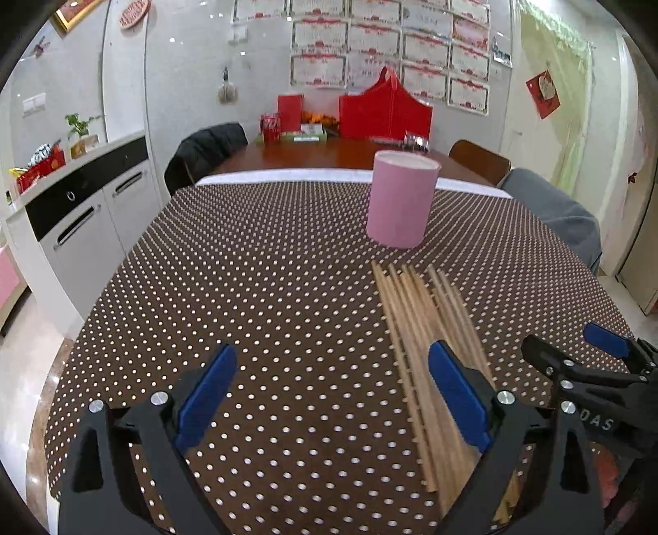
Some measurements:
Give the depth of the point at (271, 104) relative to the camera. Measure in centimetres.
Approx. 101.1 cm.
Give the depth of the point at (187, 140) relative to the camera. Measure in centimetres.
Approx. 64.8 cm.
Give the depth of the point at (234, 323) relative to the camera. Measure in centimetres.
Approx. 21.0 cm.
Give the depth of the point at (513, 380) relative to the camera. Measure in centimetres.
Approx. 16.6 cm.
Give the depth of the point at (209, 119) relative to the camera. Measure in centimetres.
Approx. 101.1 cm.
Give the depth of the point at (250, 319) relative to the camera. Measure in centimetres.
Approx. 21.6 cm.
